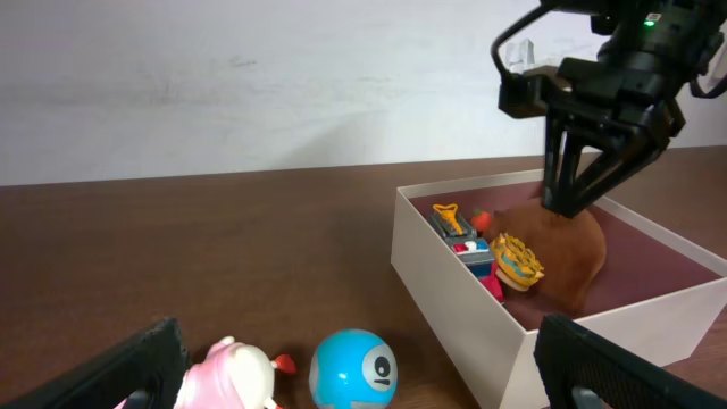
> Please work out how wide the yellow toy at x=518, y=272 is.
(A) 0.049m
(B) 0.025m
(A)
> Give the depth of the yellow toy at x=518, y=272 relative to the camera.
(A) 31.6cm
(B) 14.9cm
(A)
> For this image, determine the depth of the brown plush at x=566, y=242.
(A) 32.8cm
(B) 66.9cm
(A)
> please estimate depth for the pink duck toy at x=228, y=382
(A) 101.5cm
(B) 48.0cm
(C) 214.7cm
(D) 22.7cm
(D)
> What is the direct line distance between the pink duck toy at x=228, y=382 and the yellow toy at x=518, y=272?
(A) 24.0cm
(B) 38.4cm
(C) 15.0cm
(A)
